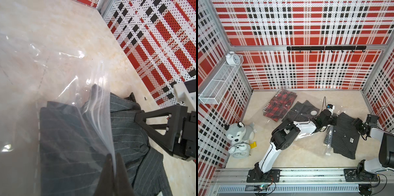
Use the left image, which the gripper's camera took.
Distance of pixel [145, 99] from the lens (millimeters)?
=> Looks like 335 mm.
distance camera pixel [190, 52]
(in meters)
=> It's about 0.32 m away.
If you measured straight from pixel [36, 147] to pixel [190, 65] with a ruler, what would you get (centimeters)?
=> 45 cm or so.
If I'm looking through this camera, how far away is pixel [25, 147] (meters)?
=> Around 0.15 m.
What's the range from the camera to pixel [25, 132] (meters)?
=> It's roughly 0.15 m from the lens.
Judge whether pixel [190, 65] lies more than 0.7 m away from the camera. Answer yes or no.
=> No.
